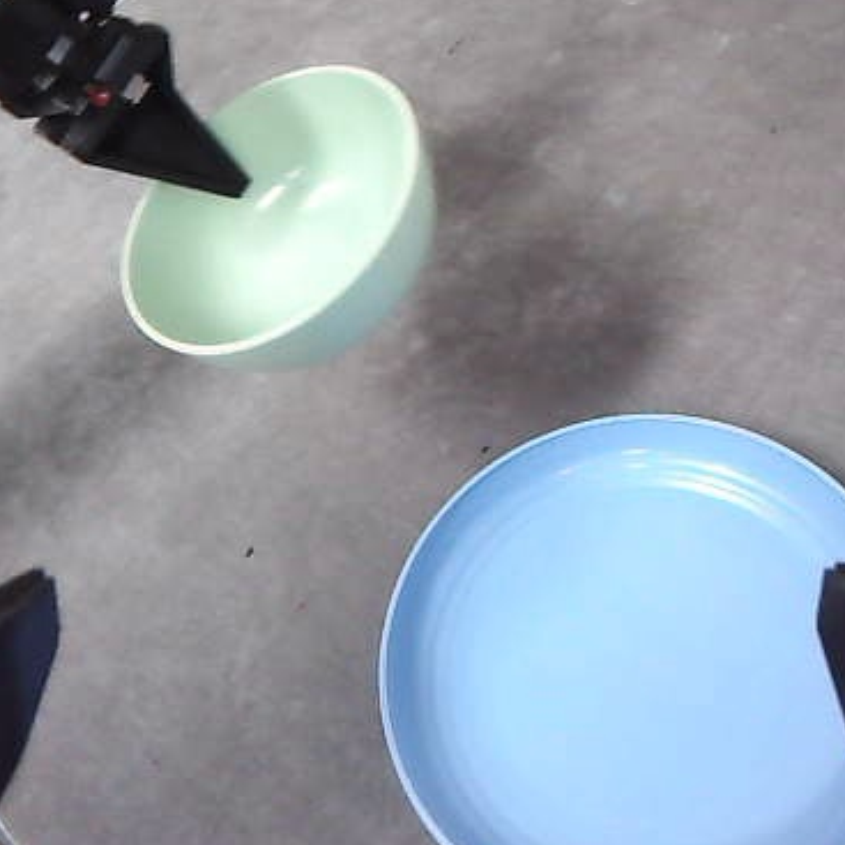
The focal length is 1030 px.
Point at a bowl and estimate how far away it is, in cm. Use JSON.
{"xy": [286, 222], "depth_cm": 47.6}
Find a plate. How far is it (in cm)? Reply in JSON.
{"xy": [638, 657], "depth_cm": 40.1}
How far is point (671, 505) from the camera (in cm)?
43.6
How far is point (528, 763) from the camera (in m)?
0.39
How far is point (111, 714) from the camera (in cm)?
45.9
